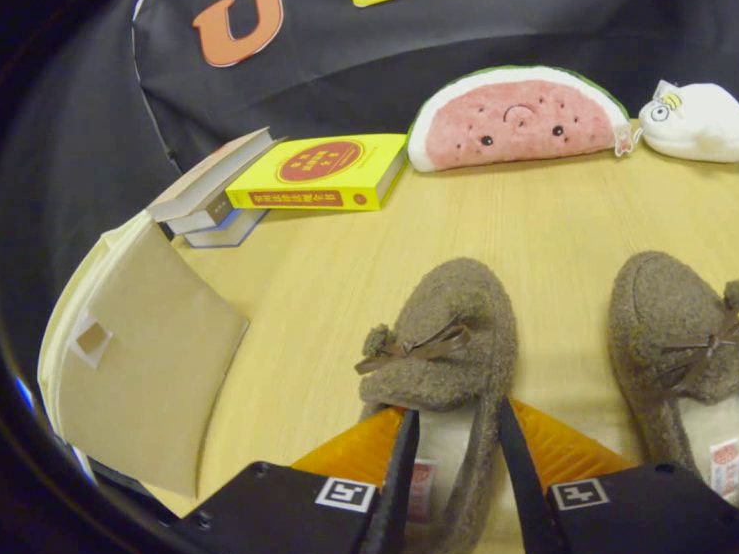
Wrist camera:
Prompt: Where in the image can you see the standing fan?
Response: Standing fan not visible.

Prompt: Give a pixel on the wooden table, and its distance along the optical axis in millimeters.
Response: 562,215, 278mm

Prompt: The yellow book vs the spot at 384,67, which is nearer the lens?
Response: yellow book

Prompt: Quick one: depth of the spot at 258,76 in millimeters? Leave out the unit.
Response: 649

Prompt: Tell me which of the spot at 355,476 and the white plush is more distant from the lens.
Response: white plush

